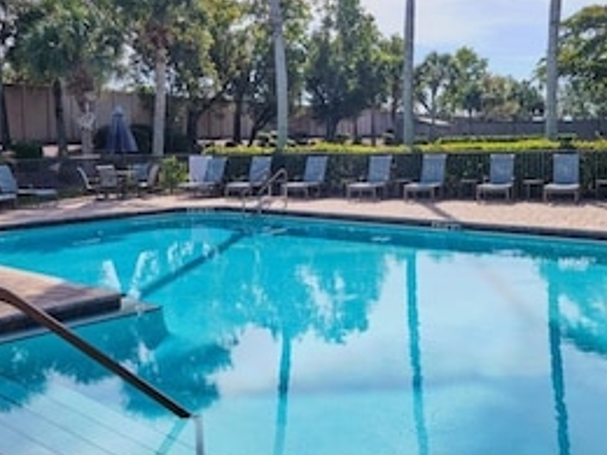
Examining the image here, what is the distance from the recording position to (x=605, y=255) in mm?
9588

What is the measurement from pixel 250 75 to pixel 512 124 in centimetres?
1575

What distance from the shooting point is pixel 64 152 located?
26.1 metres

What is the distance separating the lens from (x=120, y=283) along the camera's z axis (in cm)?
902

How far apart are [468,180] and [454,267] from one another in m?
6.10

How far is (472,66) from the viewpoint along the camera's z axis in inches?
2754

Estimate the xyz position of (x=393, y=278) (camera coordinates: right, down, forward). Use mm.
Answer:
(1119, 608, 9080)

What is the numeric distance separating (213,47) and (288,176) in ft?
41.6

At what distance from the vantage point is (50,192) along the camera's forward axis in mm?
16479

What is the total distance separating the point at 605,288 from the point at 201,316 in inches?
173

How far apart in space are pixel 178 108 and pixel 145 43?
26.5 feet

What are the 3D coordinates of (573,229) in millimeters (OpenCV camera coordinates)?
(3865, 15, 10351)

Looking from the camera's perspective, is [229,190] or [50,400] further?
[229,190]

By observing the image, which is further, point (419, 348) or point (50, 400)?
point (419, 348)

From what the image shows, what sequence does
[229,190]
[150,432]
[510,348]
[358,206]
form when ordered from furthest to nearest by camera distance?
[229,190] > [358,206] > [510,348] > [150,432]

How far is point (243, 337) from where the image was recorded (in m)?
6.82

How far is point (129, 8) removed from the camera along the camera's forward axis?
21.2 m

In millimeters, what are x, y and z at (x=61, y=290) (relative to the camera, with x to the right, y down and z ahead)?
(-2294, 576, 7244)

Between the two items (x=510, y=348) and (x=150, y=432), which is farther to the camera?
(x=510, y=348)

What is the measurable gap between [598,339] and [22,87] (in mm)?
26428

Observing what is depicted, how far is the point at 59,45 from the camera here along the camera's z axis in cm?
2186

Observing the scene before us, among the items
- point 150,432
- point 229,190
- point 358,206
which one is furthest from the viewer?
point 229,190

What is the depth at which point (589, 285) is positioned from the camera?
816 centimetres
